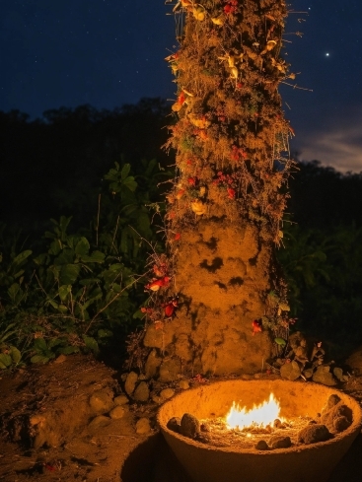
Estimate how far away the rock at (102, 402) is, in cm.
442.6
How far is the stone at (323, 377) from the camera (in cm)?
480.9
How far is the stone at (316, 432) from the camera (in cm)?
373.0
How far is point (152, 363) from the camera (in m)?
4.801
